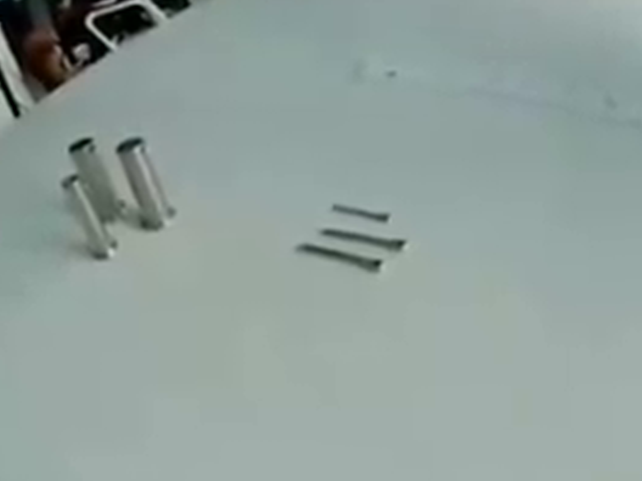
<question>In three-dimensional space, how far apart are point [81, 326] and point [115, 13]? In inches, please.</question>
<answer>94.6 inches</answer>
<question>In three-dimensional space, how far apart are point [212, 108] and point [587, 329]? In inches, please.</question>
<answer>15.5 inches</answer>
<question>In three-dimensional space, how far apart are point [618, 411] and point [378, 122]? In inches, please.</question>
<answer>11.7 inches</answer>
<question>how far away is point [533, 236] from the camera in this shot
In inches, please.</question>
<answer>11.8 inches</answer>
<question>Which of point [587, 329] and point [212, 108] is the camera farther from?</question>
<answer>point [212, 108]</answer>
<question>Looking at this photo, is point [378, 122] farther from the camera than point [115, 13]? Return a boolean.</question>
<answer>false</answer>
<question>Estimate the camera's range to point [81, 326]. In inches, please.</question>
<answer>11.1 inches</answer>
